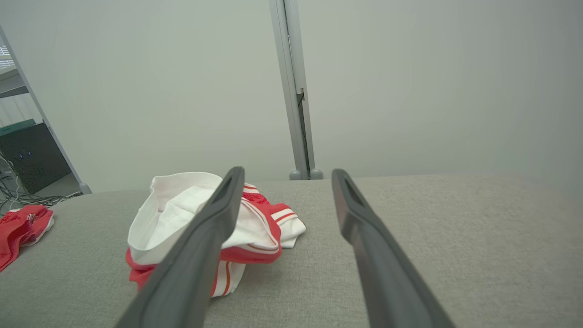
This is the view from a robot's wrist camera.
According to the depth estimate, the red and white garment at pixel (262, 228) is 20.3 cm from the camera.
